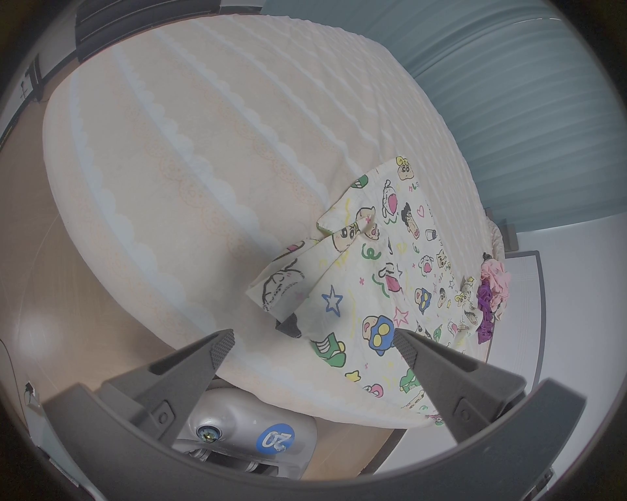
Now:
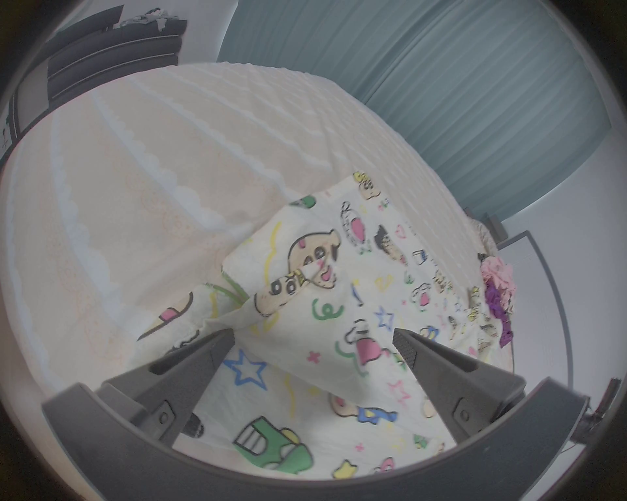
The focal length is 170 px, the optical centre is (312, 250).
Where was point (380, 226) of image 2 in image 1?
[407, 203]
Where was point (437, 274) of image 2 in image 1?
[441, 252]
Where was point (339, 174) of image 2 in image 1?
[384, 152]
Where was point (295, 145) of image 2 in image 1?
[356, 121]
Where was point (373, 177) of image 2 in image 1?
[410, 161]
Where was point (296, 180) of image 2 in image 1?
[356, 154]
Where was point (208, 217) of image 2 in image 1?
[303, 171]
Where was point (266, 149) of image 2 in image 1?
[336, 123]
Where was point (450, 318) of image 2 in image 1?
[441, 289]
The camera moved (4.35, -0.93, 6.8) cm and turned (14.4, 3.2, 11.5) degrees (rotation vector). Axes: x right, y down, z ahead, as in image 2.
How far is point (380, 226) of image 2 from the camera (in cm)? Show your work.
In image 1: (407, 203)
Lens distortion: too large to triangulate
Depth by eye ≈ 21.2 cm
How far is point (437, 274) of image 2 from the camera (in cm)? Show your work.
In image 1: (441, 252)
Lens distortion: too large to triangulate
Depth by eye ≈ 25.0 cm
